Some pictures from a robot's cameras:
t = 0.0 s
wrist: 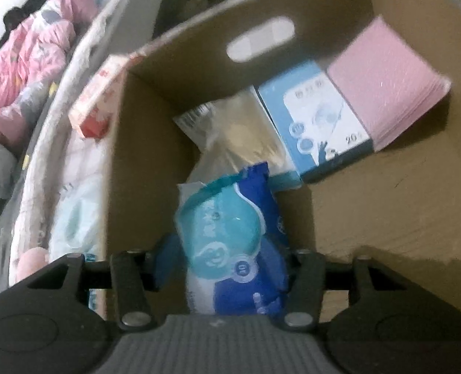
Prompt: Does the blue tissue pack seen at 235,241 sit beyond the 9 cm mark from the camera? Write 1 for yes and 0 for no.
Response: 1

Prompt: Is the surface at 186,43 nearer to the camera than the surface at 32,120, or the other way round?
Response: surface at 186,43

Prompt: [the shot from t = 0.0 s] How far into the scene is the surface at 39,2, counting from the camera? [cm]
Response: 125.9

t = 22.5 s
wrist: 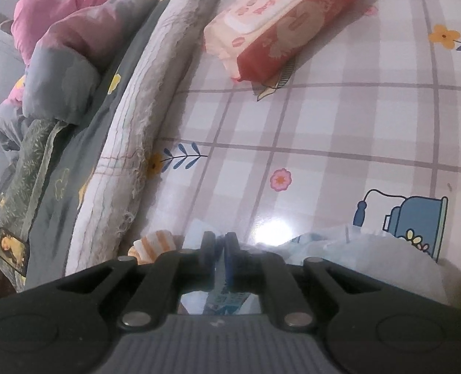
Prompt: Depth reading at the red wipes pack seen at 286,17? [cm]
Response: 23.5

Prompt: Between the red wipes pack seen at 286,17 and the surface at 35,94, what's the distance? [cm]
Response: 51.0

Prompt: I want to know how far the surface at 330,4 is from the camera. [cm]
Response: 23.2

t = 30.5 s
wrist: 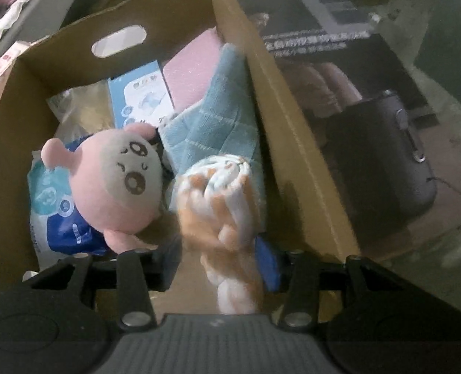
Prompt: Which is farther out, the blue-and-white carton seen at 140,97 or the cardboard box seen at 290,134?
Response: blue-and-white carton

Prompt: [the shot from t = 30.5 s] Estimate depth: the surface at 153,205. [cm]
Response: 22.2

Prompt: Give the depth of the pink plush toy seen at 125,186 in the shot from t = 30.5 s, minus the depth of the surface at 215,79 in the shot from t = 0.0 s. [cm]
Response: -8.8

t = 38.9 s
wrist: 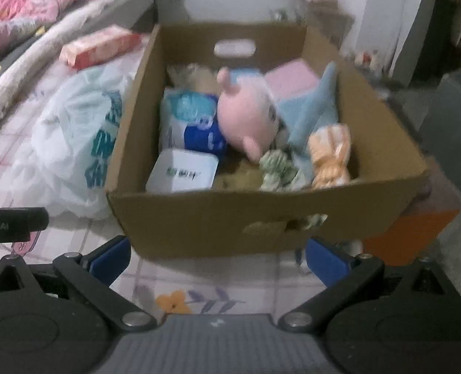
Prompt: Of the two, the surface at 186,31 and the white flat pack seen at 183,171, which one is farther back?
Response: surface at 186,31

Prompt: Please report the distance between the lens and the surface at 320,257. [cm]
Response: 12.1

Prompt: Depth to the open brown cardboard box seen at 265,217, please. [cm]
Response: 22.3

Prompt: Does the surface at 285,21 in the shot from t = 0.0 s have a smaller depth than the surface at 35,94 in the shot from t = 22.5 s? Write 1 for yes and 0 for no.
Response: 1

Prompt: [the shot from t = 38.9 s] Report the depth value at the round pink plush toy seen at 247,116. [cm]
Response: 31.7

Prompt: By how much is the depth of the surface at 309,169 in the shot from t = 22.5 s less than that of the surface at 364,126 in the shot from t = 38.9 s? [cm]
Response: 8.6

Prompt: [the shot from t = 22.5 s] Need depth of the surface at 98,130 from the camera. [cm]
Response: 42.9

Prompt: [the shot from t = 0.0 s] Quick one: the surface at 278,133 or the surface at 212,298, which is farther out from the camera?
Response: surface at 278,133

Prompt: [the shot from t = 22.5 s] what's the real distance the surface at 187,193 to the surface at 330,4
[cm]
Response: 26.6

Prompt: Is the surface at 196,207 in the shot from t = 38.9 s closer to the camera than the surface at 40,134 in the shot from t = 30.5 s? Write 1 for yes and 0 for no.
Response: 1

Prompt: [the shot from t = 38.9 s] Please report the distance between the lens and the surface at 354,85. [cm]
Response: 32.4

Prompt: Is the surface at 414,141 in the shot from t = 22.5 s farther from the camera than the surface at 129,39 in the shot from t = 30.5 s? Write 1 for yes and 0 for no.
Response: 0

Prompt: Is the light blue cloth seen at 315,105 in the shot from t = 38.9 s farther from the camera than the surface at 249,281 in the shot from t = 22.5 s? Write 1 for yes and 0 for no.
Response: 1

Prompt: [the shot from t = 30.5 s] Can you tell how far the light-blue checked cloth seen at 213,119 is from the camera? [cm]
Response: 20.3

